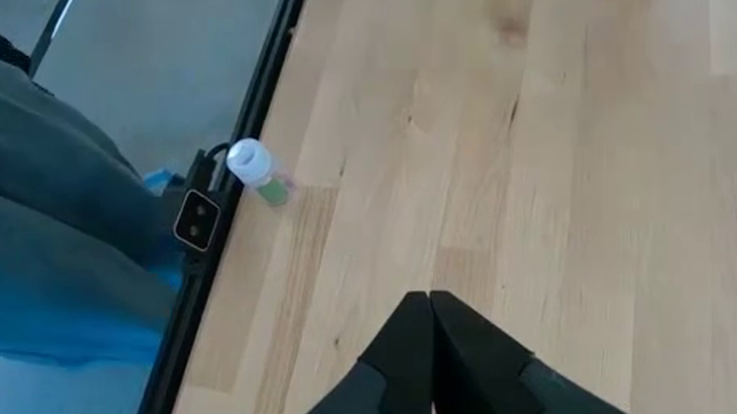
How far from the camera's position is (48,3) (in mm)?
2240

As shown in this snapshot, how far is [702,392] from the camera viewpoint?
310 mm

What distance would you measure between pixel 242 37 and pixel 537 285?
1.667 metres

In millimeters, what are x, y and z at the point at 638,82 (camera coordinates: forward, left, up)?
(411, -218, 100)

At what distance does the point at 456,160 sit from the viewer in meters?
0.430

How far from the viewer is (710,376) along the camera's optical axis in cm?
31.3

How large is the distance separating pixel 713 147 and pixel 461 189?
187 mm

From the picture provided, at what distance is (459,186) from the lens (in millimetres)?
420

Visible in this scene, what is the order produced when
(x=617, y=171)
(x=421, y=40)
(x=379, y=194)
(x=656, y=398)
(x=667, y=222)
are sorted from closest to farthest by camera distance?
(x=656, y=398) < (x=667, y=222) < (x=617, y=171) < (x=379, y=194) < (x=421, y=40)

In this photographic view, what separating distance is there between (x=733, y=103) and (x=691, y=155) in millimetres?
55

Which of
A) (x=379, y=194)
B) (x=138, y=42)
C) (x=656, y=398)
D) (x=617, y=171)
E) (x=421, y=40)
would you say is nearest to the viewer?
(x=656, y=398)

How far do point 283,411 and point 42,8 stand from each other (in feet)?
8.169

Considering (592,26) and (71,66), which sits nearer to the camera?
(592,26)

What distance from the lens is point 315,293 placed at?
1.372 feet

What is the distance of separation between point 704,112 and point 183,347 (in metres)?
0.456

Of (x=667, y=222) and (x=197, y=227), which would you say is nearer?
(x=667, y=222)

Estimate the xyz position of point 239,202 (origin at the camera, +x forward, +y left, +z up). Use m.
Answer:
(0.481, 0.120, 0.004)

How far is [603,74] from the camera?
1.387 feet

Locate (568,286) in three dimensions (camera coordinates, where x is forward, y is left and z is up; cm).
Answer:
(36.1, -14.2, -5.7)

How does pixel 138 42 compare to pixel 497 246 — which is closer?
pixel 497 246

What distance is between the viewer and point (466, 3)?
1.630 ft

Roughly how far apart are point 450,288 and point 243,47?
159.6 centimetres

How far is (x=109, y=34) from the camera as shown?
2.039 metres
